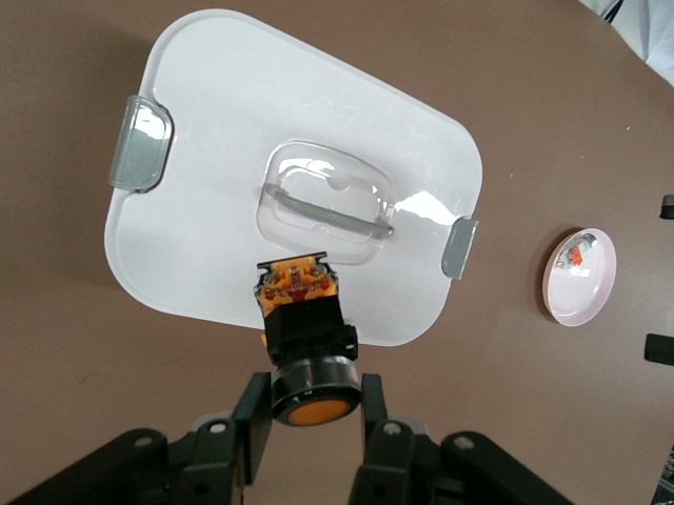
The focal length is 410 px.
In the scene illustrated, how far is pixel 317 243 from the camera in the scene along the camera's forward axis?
0.36 metres

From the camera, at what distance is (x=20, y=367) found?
1.360 feet

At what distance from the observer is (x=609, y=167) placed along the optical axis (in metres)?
0.73

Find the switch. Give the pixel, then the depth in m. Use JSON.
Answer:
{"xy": [306, 347], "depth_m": 0.148}

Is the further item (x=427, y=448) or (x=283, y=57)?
(x=283, y=57)

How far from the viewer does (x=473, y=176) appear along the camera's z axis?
0.42m

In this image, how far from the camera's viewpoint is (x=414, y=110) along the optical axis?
375mm

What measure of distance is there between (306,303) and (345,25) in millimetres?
440

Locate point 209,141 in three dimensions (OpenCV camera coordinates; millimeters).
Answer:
(-98, -86, 304)

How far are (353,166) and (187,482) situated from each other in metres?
0.30

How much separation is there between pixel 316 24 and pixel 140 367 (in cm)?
44.4

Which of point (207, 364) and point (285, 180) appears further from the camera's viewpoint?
point (207, 364)

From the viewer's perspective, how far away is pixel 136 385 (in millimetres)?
466

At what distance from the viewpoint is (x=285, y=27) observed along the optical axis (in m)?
0.46

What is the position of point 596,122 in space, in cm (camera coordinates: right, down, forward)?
(44.1, -23.2, 69.6)

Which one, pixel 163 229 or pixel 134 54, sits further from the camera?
pixel 134 54

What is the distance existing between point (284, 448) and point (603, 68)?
2.587ft

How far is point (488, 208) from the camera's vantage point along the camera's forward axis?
0.63 metres
